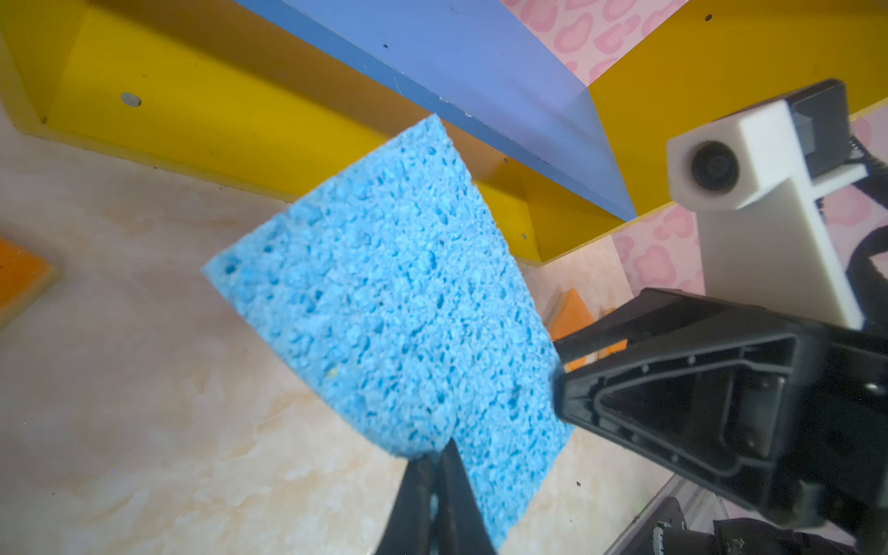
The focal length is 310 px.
Q1. Tell me the distance between the camera and the blue board at <451, 52>.
Options: 0.590 metres | 0.221 metres | 0.966 metres | 0.361 metres
A1. 0.221 metres

Q2. How far into the scene is the blue sponge at <377, 286>, counting from the camera?
Options: 0.055 metres | 0.125 metres | 0.083 metres
A2. 0.083 metres

Q3. What size is the blue sponge at <377, 286> along its longest edge?
Options: 0.117 metres | 0.073 metres | 0.301 metres | 0.188 metres
A3. 0.117 metres

